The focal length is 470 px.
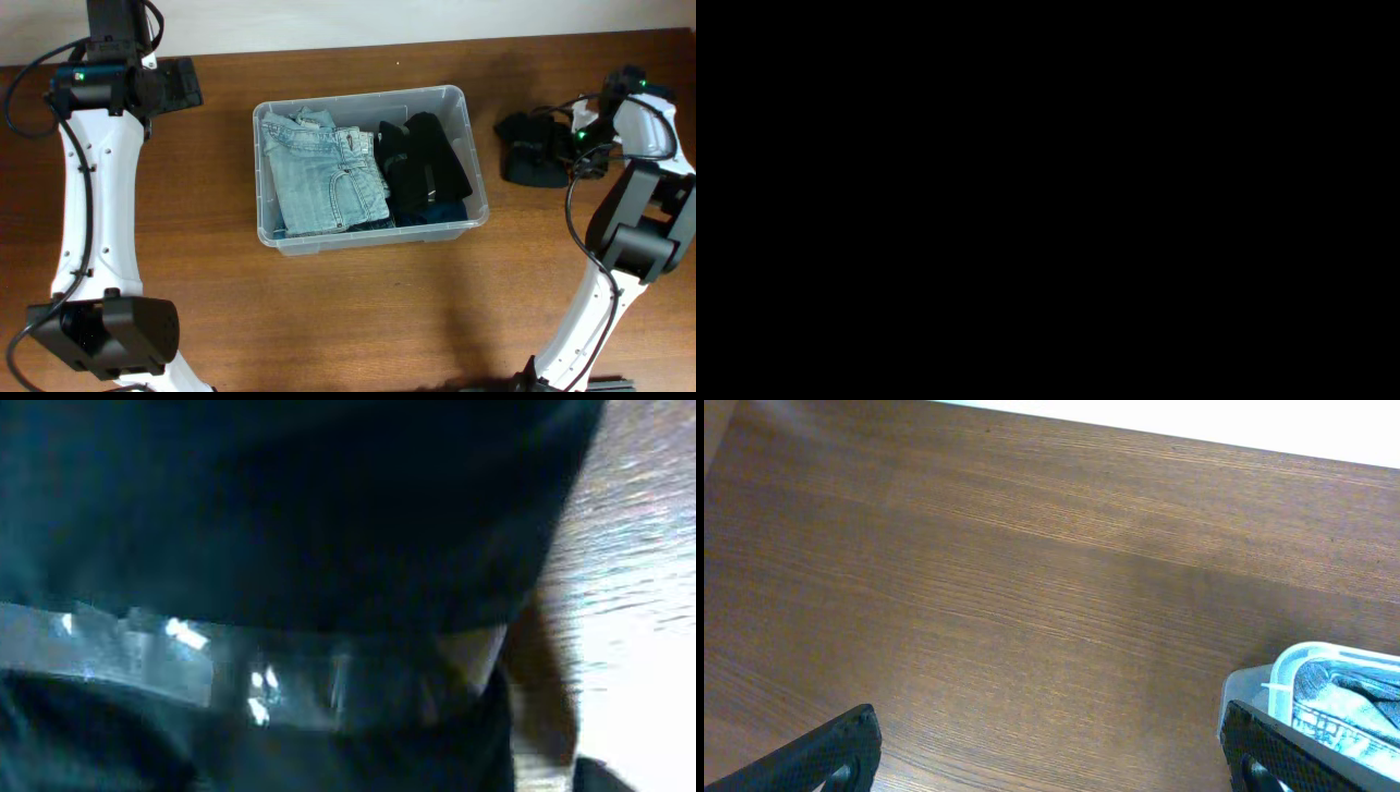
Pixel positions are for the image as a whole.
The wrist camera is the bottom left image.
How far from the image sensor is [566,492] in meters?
0.08

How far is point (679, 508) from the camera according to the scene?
3.01 inches

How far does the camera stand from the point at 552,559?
8.4 centimetres

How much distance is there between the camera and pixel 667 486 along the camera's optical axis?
76 millimetres

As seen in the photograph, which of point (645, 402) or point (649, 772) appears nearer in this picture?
point (645, 402)

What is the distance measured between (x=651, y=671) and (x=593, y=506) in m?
0.04

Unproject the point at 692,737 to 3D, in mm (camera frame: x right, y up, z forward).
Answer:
(69, -28, 90)

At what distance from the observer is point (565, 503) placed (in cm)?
8.1

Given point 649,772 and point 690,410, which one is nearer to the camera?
point 690,410

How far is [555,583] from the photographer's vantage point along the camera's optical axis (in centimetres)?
8.6

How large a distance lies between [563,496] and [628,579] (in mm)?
19

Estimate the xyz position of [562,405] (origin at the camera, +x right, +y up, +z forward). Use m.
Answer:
(0.033, 0.029, 0.072)

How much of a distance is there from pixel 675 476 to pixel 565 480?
1.7 centimetres

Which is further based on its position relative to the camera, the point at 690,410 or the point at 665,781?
the point at 665,781

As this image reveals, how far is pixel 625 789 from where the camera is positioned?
0.07m

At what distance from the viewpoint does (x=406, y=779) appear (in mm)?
78

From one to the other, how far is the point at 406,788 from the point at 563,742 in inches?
1.61
